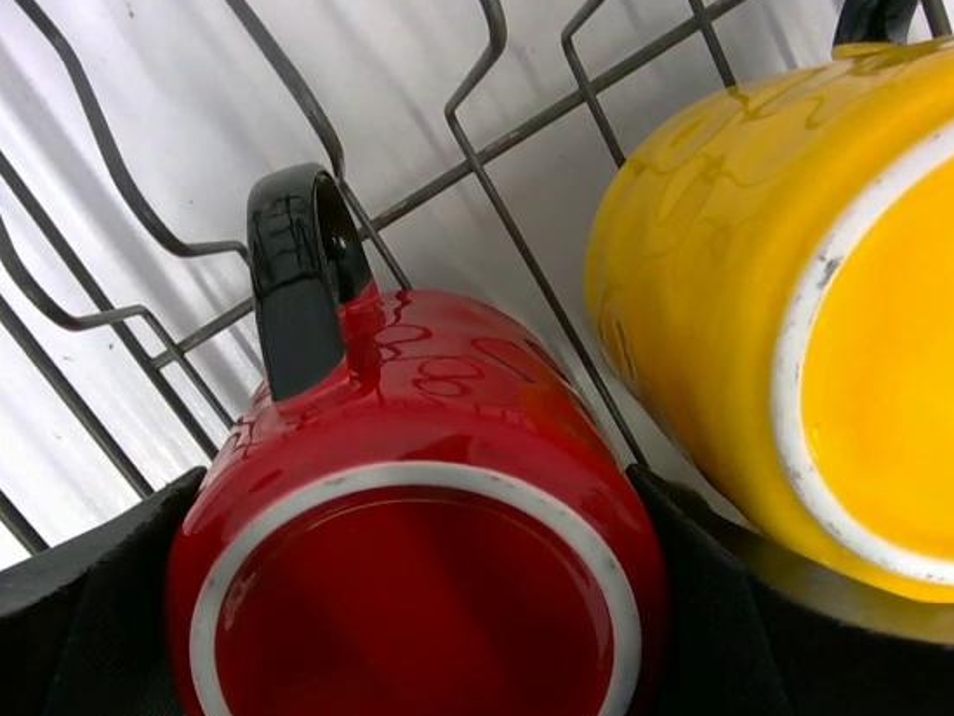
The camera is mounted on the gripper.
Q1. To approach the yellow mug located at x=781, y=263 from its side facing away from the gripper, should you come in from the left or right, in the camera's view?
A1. Right.

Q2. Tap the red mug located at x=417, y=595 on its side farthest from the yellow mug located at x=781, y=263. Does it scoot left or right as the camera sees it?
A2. Right.

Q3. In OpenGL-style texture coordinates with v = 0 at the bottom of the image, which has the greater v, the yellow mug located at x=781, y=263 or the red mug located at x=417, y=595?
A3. The yellow mug.

